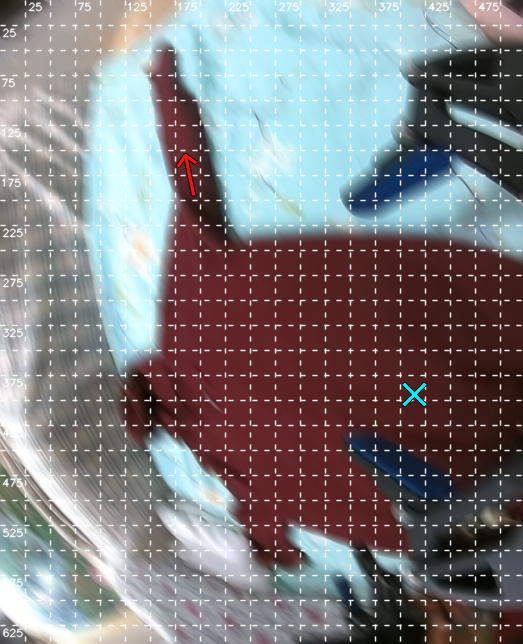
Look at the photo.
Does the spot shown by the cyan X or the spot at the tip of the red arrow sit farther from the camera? The spot at the tip of the red arrow
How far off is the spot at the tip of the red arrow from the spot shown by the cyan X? Approximately 31.4 cm
